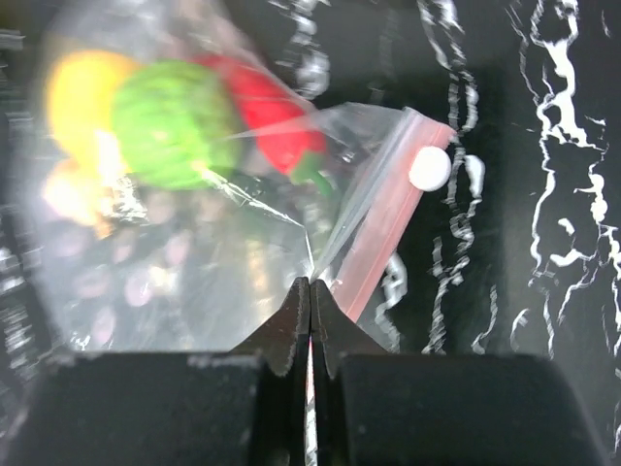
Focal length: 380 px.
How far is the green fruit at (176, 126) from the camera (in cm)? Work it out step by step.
Real size ~ 7.4 cm
Edge pixels: (120, 147), (233, 105)
Size in the image = sqrt((233 - 120)**2 + (147 - 105)**2) = 121 px
Depth = focal length * real size / size in the image = 380 * 7.4 / 121 = 23.2 cm
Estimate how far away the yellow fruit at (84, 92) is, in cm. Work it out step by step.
Real size ~ 6.7 cm
Edge pixels: (62, 147), (102, 50)
Size in the image = sqrt((102 - 62)**2 + (147 - 50)**2) = 105 px
Depth = focal length * real size / size in the image = 380 * 6.7 / 105 = 24.2 cm
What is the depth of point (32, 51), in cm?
30.9
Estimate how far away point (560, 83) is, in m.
0.223
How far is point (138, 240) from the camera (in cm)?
31.1
